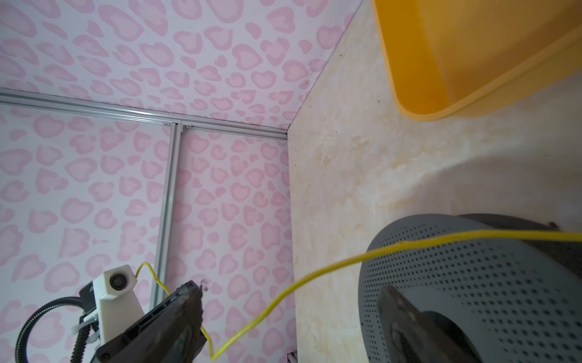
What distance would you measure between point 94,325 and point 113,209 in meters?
0.502

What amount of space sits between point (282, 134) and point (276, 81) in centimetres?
25.2

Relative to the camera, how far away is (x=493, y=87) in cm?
13.2

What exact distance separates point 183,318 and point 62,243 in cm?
76.5

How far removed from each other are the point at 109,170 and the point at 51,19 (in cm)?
35.8

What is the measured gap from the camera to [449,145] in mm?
218

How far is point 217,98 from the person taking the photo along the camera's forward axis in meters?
0.649

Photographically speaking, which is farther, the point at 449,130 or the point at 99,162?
the point at 99,162

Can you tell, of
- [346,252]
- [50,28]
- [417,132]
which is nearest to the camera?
[417,132]

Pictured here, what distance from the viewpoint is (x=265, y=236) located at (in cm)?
73.6

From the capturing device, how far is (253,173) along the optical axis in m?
0.779

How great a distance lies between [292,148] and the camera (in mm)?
707

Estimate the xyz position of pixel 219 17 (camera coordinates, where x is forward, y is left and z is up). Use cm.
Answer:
(42.8, 14.8, 32.5)

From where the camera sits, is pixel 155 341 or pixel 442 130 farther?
pixel 442 130

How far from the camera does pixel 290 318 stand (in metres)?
0.689

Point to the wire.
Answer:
[400,244]

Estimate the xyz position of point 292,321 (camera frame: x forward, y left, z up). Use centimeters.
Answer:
(68.9, -1.0, -44.2)

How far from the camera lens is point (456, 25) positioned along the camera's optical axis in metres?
0.213
